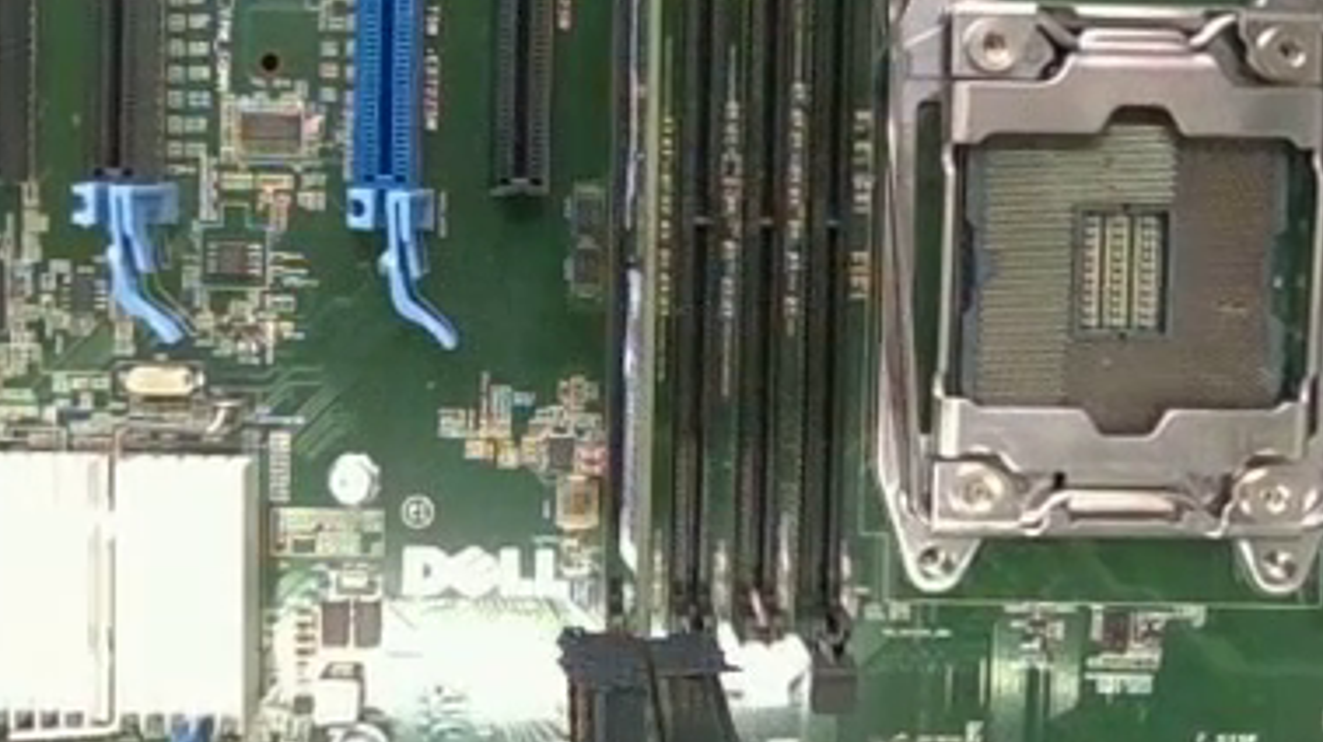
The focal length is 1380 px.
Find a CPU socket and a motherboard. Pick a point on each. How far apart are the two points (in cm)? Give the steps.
CPU socket: pixel (1132, 351), depth ≈ 21.7 cm
Motherboard: pixel (820, 29), depth ≈ 21.6 cm
Offset in the image plane ≈ 7.1 cm
Depth offset = 21.7 - 21.6 = 0.1 cm
Distance = sqrt(offset in the image plane^2 + depth offset^2) = sqrt(7.1^2 + 0.1^2) = 7.1 cm
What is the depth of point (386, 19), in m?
0.21
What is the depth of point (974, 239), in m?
0.22
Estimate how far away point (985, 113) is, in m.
0.21
